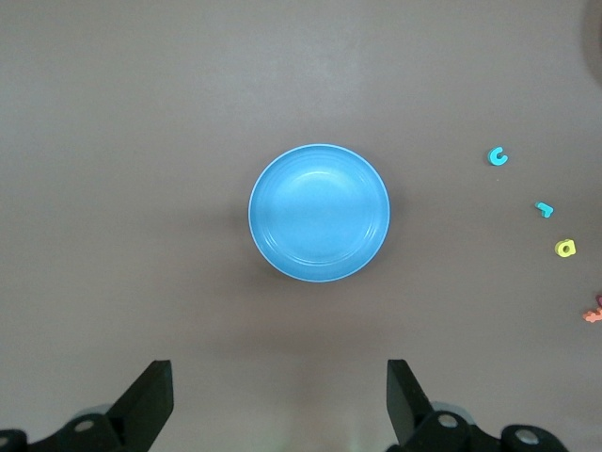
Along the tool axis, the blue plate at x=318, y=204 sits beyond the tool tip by 0.37 metres.
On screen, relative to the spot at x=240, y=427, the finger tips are higher.
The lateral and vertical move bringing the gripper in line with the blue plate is 0.03 metres right and 0.07 metres up.
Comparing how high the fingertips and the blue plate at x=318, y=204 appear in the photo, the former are lower.
